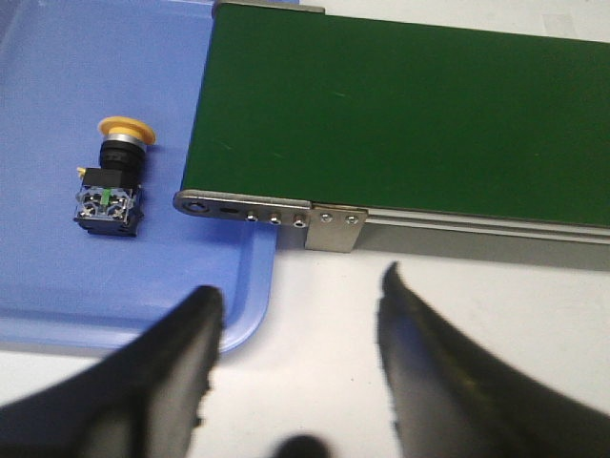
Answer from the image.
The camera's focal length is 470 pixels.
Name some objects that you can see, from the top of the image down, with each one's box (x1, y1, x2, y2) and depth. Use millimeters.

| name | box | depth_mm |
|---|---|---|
| blue plastic tray | [0, 0, 276, 350] | 381 |
| green metal box | [174, 2, 610, 251] | 297 |

